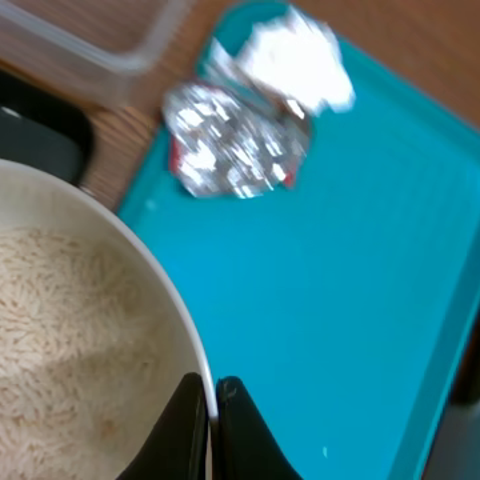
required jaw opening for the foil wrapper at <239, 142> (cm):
9.9
